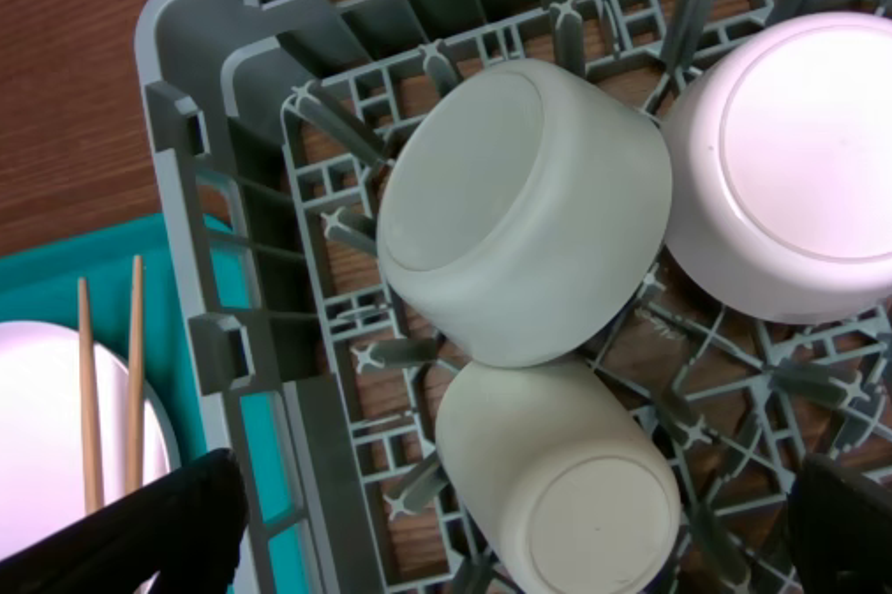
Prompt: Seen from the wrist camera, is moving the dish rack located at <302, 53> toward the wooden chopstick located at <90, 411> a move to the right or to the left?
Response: left

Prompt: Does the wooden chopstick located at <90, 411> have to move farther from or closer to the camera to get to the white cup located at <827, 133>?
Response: closer

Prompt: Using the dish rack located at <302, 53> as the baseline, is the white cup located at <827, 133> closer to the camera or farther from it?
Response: closer

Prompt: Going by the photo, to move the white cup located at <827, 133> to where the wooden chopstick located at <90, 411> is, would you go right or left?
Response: left

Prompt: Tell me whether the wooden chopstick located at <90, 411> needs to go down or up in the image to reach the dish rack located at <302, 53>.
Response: up

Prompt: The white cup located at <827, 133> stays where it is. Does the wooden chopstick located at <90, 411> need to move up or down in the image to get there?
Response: up

